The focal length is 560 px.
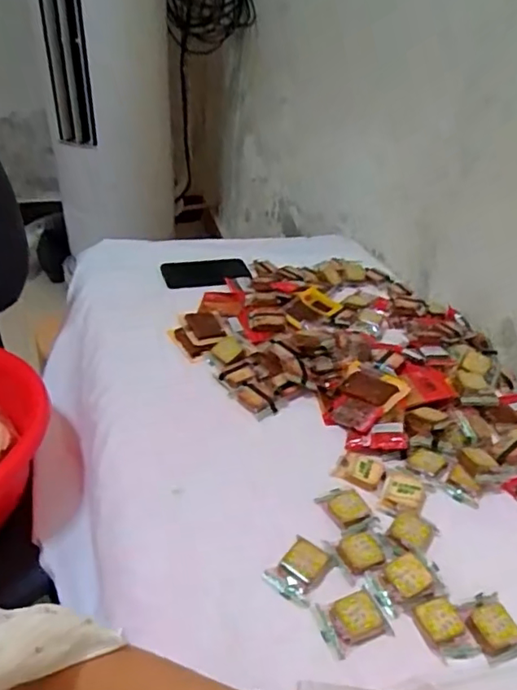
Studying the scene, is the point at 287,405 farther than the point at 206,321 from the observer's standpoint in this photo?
No

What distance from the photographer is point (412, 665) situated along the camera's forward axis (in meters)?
0.455

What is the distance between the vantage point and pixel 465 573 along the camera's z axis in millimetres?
533

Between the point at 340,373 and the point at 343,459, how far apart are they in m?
0.140

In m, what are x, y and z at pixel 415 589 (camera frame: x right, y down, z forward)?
(0.148, 0.230, 0.504)

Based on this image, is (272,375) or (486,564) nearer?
(486,564)

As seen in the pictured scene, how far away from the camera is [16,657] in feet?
0.883

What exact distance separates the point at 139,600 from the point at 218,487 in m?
0.145

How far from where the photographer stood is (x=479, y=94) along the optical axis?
942 mm

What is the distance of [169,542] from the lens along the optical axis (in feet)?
1.801

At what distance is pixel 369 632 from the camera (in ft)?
1.538

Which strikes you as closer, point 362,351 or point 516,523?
point 516,523

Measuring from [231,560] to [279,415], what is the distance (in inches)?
9.20

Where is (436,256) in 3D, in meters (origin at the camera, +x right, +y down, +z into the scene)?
(0.317, -0.155, 1.012)

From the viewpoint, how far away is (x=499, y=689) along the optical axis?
444mm

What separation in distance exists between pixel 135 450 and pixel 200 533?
0.168 metres

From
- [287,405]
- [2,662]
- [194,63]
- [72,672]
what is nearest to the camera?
[2,662]

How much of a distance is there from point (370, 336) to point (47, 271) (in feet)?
4.726

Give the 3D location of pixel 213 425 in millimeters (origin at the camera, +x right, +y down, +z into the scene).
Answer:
(-57, 103, 703)

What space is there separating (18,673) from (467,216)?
2.878 ft

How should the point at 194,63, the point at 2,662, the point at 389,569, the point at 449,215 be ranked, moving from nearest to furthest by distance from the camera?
the point at 2,662
the point at 389,569
the point at 449,215
the point at 194,63

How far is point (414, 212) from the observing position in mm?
1060

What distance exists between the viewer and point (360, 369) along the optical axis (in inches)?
30.54
